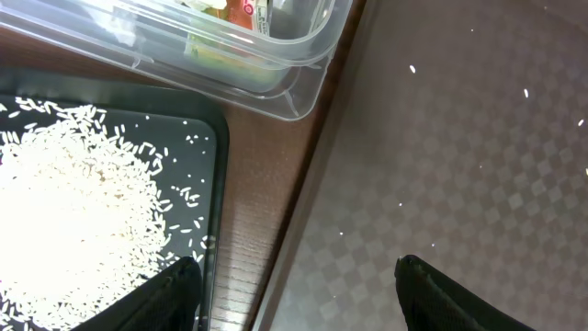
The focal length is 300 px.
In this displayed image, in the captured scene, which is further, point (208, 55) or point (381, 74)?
point (381, 74)

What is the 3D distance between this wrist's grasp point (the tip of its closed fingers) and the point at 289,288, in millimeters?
126

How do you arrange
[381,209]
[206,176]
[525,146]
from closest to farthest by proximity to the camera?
[206,176]
[381,209]
[525,146]

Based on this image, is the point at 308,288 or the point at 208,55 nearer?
the point at 208,55

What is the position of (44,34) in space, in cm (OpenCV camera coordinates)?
(-15.6, -8.1, 18.2)

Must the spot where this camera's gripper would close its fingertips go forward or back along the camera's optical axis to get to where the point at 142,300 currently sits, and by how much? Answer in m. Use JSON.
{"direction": "back", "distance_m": 0.031}

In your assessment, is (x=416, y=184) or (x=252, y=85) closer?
(x=252, y=85)

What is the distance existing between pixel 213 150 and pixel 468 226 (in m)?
0.204

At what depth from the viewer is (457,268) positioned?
9.23 inches

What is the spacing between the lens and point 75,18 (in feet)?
0.607

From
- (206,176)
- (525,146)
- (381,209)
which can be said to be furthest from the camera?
(525,146)

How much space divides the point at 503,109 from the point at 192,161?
24.6 cm

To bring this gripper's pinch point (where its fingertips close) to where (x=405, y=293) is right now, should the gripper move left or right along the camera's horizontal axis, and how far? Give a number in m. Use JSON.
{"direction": "right", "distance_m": 0.034}

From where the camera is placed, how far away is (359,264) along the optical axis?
220 millimetres

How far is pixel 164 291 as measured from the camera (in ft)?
0.234

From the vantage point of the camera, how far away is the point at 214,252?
20.1 cm

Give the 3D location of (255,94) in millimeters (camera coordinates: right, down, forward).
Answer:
(-28, -49, 204)

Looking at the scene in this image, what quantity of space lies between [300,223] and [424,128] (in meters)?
0.120

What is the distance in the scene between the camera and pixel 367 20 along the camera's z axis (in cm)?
22.2

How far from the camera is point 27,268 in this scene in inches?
7.08

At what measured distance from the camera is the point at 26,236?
0.590 feet

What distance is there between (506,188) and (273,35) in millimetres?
221

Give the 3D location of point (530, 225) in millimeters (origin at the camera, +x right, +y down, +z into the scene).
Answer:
(196, 50, 247)

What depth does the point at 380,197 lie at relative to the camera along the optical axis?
0.223m

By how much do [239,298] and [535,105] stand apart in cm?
28.3

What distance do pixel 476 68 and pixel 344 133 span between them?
12.4cm

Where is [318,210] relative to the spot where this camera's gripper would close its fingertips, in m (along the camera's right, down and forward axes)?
(0.016, -0.002, 0.119)
